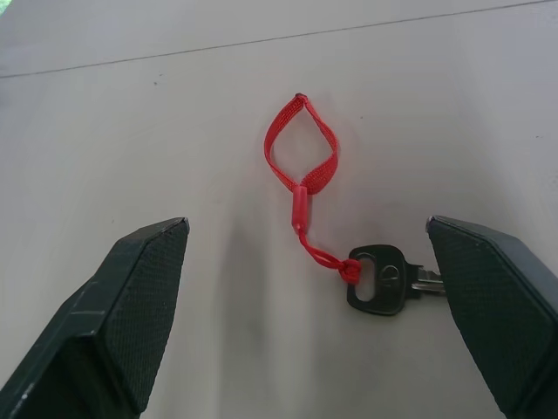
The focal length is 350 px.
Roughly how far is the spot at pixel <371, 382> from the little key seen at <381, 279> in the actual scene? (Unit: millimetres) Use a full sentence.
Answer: Taking depth into account, the spot at pixel <371, 382> and the little key seen at <381, 279> are 31 mm apart.
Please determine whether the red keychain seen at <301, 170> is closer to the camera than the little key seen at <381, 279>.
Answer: no
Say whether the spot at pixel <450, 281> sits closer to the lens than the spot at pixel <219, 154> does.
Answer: yes
